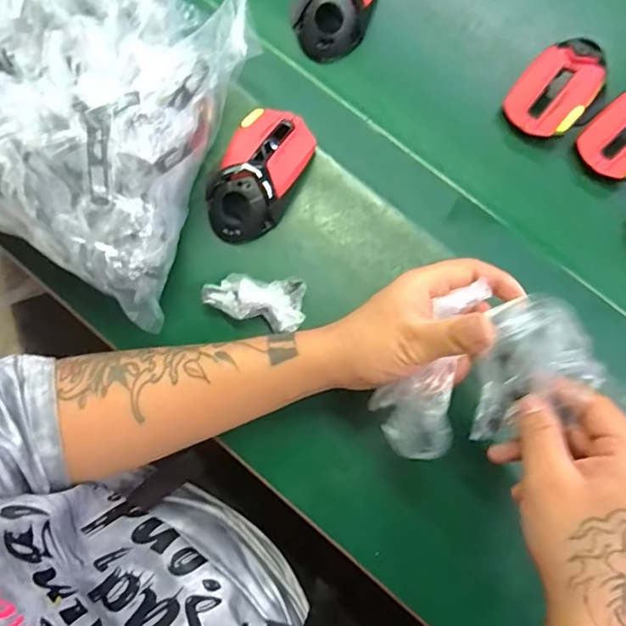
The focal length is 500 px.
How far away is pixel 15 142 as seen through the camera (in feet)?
1.067

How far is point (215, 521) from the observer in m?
0.441

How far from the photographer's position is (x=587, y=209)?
1.479 feet

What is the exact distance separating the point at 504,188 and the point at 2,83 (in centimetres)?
40.6

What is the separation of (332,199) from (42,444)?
0.973ft

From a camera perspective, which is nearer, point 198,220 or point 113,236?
point 113,236

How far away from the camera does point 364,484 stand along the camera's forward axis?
39.1 cm

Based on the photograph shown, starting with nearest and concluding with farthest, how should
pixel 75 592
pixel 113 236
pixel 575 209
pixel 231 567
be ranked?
pixel 75 592 < pixel 113 236 < pixel 231 567 < pixel 575 209

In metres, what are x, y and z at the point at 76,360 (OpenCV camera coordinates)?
(-0.174, 0.035, 0.365)

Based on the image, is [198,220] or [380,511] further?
[198,220]

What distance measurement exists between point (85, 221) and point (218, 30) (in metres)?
0.172

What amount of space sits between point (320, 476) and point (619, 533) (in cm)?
20.9

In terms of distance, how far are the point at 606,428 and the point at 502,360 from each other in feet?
0.236

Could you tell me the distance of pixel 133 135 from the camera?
1.120 ft

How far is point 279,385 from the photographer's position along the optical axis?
36.2cm

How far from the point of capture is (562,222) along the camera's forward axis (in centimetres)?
45.2

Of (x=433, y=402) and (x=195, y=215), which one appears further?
(x=195, y=215)

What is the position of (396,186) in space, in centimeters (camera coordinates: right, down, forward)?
(7.7, -11.6, 45.5)

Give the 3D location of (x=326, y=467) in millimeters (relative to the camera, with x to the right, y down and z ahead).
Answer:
(11, 125, 400)

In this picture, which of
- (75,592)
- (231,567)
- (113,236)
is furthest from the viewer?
(231,567)

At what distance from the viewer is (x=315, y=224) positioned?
1.444ft

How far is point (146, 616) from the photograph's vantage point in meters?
0.316

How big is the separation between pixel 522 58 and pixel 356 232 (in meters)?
0.242
